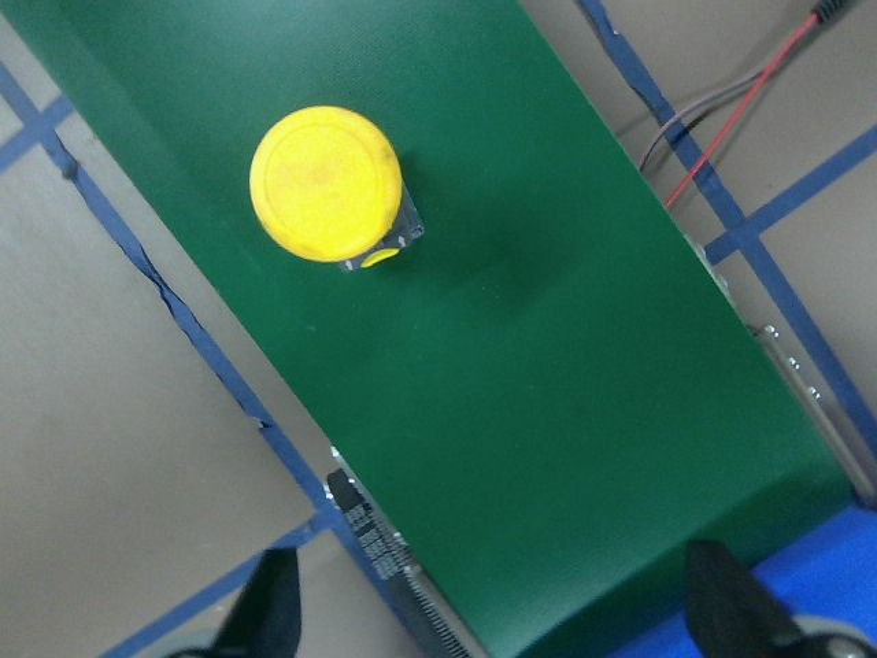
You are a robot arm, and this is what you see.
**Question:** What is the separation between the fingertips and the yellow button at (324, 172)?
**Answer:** About 105 mm.

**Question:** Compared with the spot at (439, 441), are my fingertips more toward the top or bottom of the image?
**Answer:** Bottom.

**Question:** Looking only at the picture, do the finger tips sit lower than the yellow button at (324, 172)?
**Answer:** Yes.

